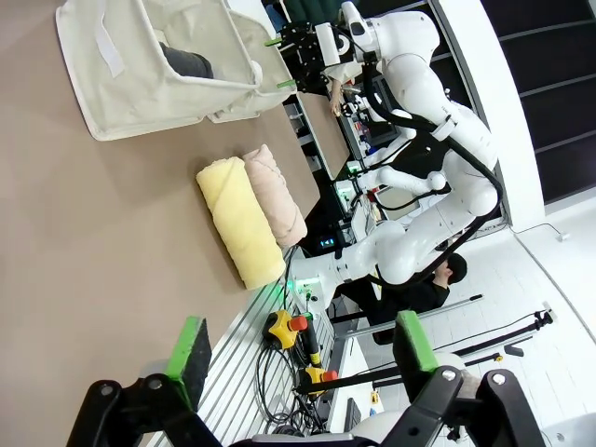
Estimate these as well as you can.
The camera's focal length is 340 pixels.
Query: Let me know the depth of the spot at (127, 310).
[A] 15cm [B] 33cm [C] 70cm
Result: [B]
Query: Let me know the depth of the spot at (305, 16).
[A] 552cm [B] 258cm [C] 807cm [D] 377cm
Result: [B]
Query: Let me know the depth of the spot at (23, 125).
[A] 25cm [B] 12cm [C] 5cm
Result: [A]
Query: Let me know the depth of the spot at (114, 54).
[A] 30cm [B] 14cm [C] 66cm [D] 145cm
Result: [A]
